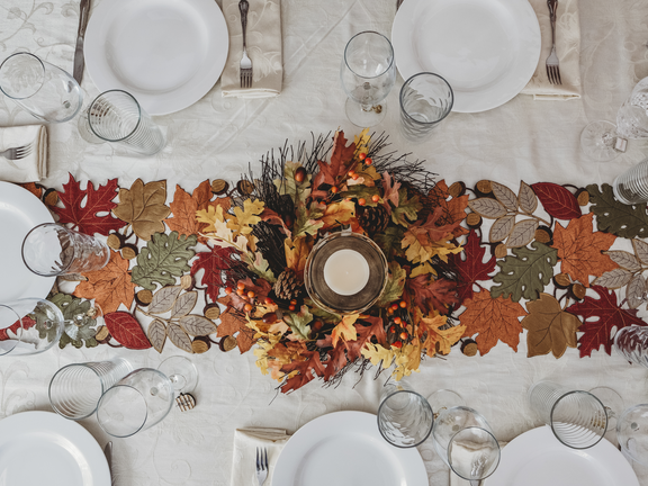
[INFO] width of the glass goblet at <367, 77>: 8.6 centimeters
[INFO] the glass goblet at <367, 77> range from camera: 81.5 centimeters
